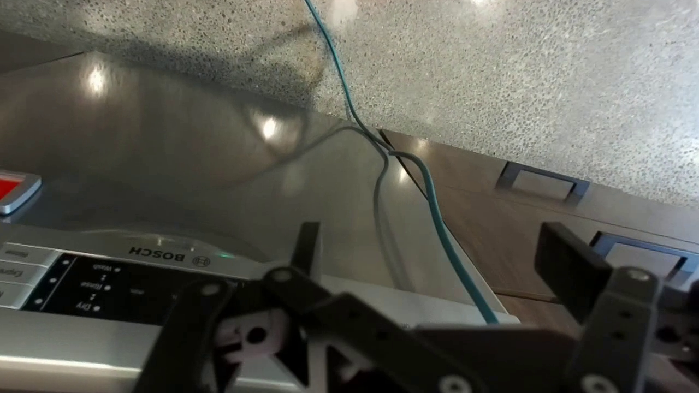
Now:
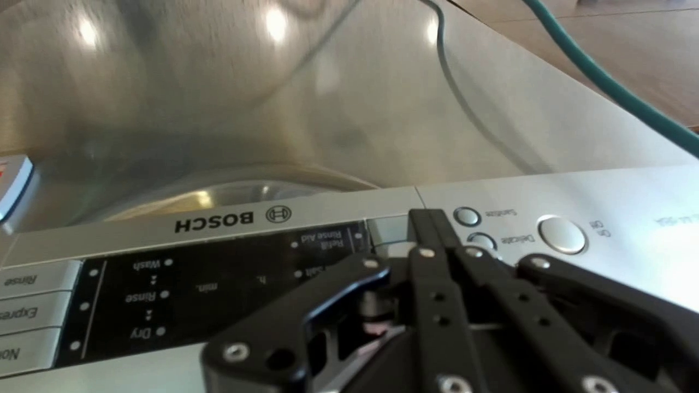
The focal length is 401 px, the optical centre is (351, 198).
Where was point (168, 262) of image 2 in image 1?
[117, 269]
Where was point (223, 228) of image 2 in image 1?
[161, 259]
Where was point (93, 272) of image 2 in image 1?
[65, 261]
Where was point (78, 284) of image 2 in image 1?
[53, 266]
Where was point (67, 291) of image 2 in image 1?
[45, 268]
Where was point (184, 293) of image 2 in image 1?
[120, 290]
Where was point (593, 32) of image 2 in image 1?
[490, 209]
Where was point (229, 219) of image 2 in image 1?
[167, 255]
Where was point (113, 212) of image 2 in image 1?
[88, 231]
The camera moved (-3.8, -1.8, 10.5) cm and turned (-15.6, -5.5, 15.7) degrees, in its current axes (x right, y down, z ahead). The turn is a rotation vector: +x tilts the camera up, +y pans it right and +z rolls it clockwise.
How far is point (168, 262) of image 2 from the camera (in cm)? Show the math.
In image 1: (117, 269)
Lens distortion: small
Without the rotation = (117, 269) rotated by (15.6, 5.5, -15.7) degrees = (183, 211)
Disparity in y = 211 − 262 = -51 px
Pixels from centre = 211 − 198 = 13 px
Depth = (focal length × move down − pixels from centre × move ahead) / disparity = (401 × (-1.8) − 13 × 10.5) / (-51) = (-721.8 − 136.5) / (-51) = -858.3 / (-51) = 16.8 cm
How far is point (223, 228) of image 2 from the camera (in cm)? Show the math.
In image 1: (161, 259)
Lens distortion: small
Without the rotation = (161, 259) rotated by (15.6, 5.5, -15.7) degrees = (217, 192)
Disparity in y = 192 − 228 = -36 px
Pixels from centre = 192 − 198 = -6 px
Depth = (focal length × move down − pixels from centre × move ahead) / disparity = (401 × (-1.8) − (-6) × 10.5) / (-36) = (-721.8 − (-63)) / (-36) = -658.8 / (-36) = 18.3 cm
